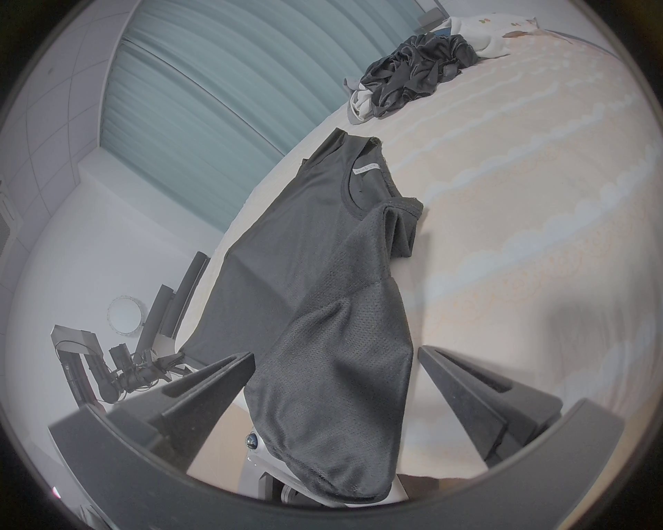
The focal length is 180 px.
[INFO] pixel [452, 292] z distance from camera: 9 cm
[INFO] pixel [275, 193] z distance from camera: 58 cm
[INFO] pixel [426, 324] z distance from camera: 9 cm
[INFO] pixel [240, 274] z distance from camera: 36 cm
